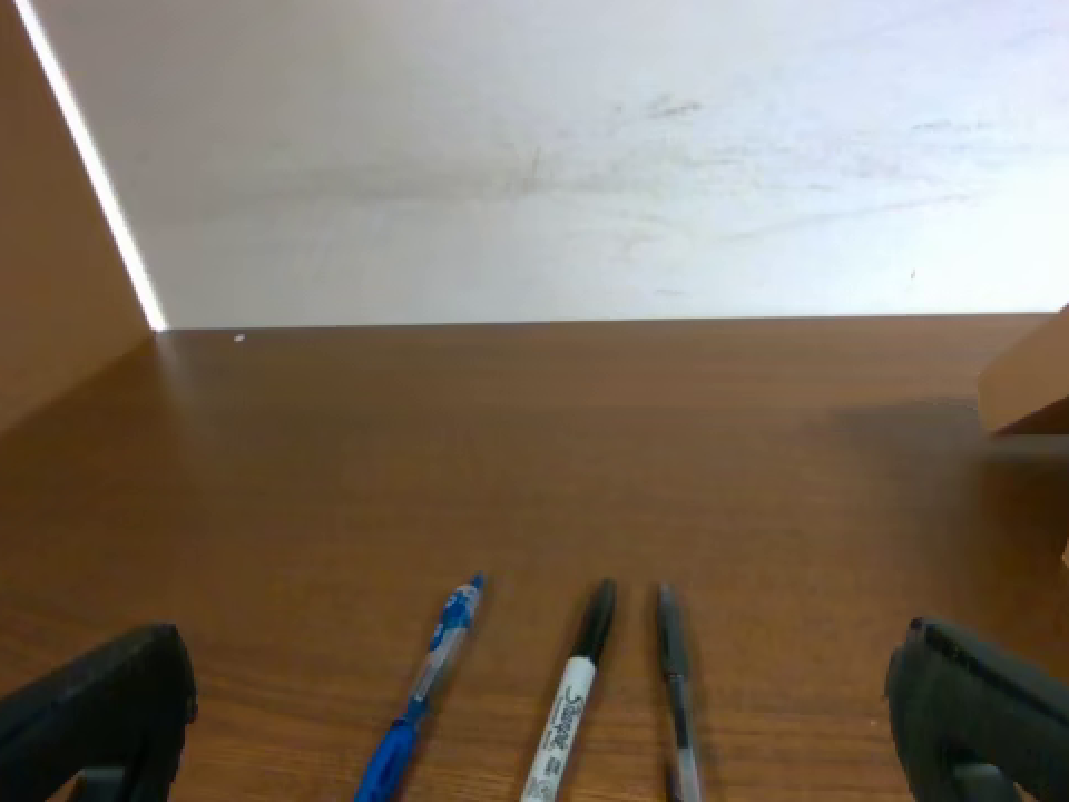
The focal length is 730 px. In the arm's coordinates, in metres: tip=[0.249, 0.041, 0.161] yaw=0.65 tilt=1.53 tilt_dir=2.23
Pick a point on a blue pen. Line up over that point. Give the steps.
Blue pen: pixel (399, 745)
Going straight down, the gripper lands: below the image
Offset right in the image ≈ -0.073 m
Offset up in the image ≈ 0.108 m
Image right, in the arm's axes = (cos(yaw), sin(yaw)) = (cos(0.65), sin(0.65)) = (0.796, 0.605)
Image up, in the arm's axes = (-sin(yaw), cos(yaw)) = (-0.605, 0.796)
Move = offset right * image right + offset up * image up = -0.073 * (0.796, 0.605) + 0.108 * (-0.605, 0.796) = (-0.123, 0.042) m
Goal = tip + move = (0.249, 0.041) + (-0.123, 0.042) = (0.126, 0.083) m
Distance to move = sqrt((-0.123)^2 + 0.042^2) = 0.130 m
Lined up before the move (within 0.02 m)? 0.130 >= 0.02, so no
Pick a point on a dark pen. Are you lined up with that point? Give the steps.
Dark pen: pixel (671, 667)
Going straight down, the gripper lands: below the image
Offset right in the image ≈ 0.033 m
Offset up in the image ≈ 0.139 m
Image right, in the arm's axes = (cos(yaw), sin(yaw)) = (cos(0.65), sin(0.65)) = (0.796, 0.605)
Image up, in the arm's axes = (-sin(yaw), cos(yaw)) = (-0.605, 0.796)
Move = offset right * image right + offset up * image up = 0.033 * (0.796, 0.605) + 0.139 * (-0.605, 0.796) = (-0.058, 0.131) m
Goal = tip + move = (0.249, 0.041) + (-0.058, 0.131) = (0.191, 0.172) m
Distance to move = sqrt((-0.058)^2 + 0.131^2) = 0.143 m
Lined up (within 0.02 m)? 0.143 >= 0.02, so no
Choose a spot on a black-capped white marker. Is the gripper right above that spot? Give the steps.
Black-capped white marker: pixel (573, 698)
Going straight down, the gripper lands: below the image
Offset right in the image ≈ -0.006 m
Offset up in the image ≈ 0.124 m
Image right, in the arm's axes = (cos(yaw), sin(yaw)) = (cos(0.65), sin(0.65)) = (0.796, 0.605)
Image up, in the arm's axes = (-sin(yaw), cos(yaw)) = (-0.605, 0.796)
Move = offset right * image right + offset up * image up = -0.006 * (0.796, 0.605) + 0.124 * (-0.605, 0.796) = (-0.080, 0.095) m
Goal = tip + move = (0.249, 0.041) + (-0.080, 0.095) = (0.169, 0.136) m
Distance to move = sqrt((-0.080)^2 + 0.095^2) = 0.124 m
Lined up (within 0.02 m)? 0.124 >= 0.02, so no
